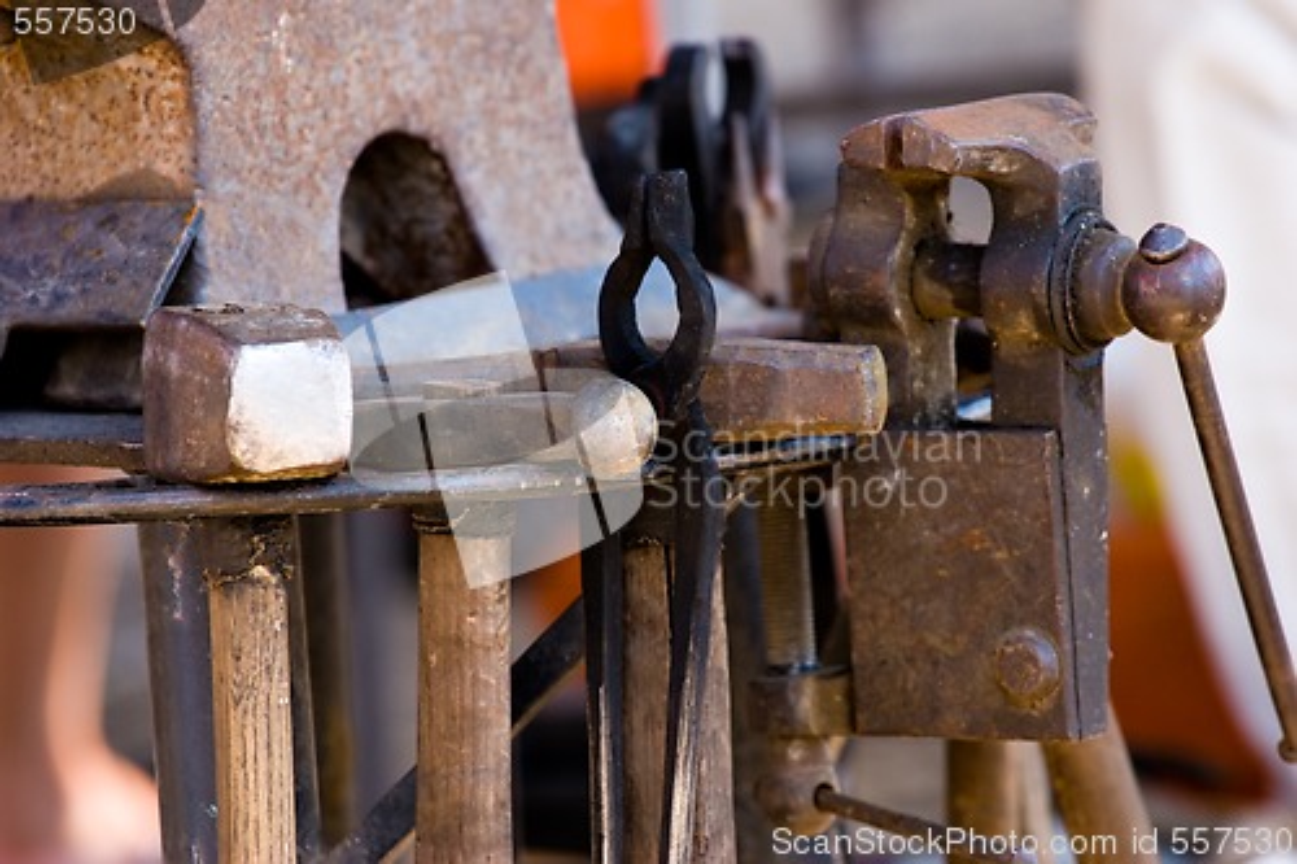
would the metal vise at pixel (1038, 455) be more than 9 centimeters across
yes
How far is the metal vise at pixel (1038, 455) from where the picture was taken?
1.472 meters
